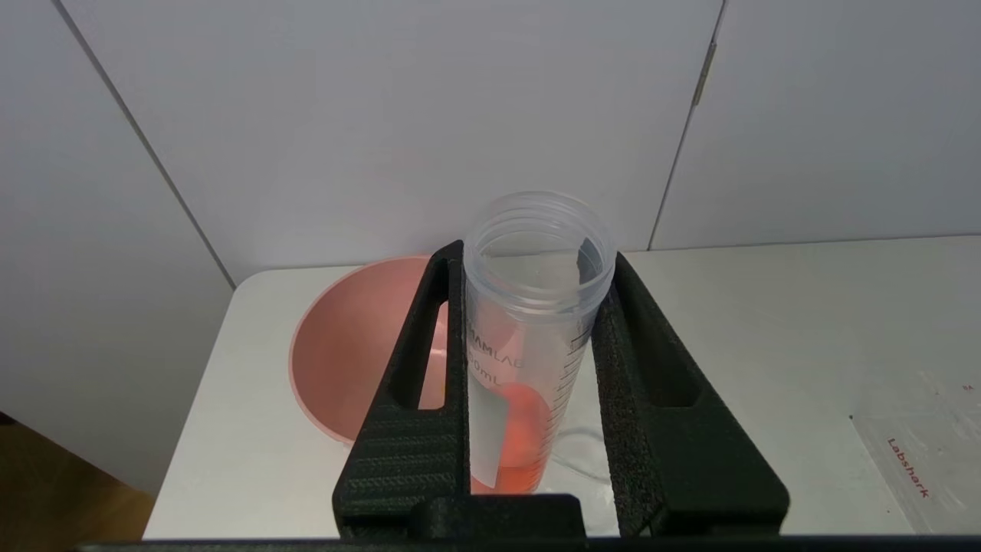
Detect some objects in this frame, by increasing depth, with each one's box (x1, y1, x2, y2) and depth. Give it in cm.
1. clear plastic bag: [853, 366, 981, 534]; 31.2 cm
2. pink bowl: [290, 256, 447, 443]; 36.8 cm

